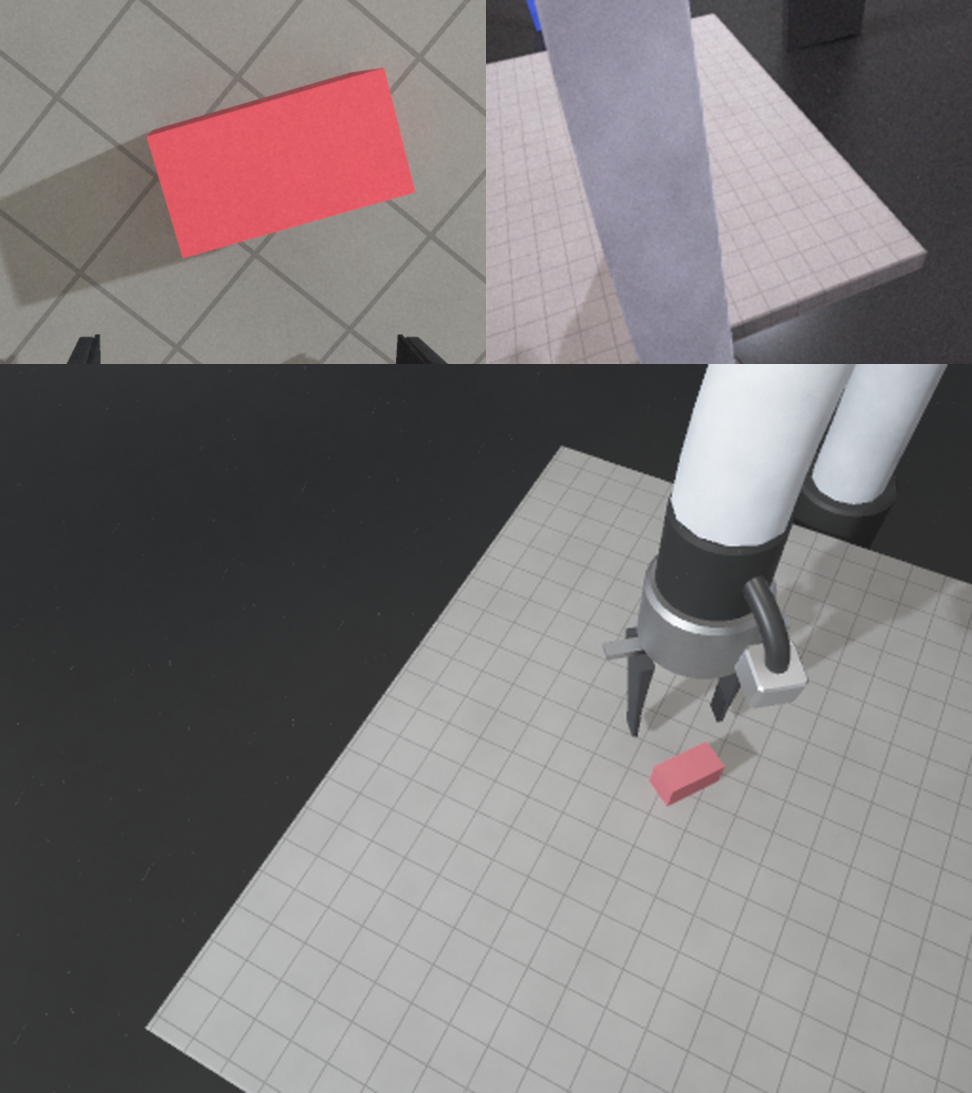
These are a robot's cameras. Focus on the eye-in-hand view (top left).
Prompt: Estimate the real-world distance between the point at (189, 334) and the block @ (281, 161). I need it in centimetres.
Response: 5.2 centimetres

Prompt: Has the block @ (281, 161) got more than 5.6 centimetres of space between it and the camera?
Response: yep

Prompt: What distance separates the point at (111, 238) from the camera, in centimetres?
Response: 14.3 centimetres

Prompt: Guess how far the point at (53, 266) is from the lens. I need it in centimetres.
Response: 14.3 centimetres

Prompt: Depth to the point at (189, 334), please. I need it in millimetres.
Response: 147 millimetres

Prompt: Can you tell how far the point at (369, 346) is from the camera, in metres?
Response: 0.151 metres

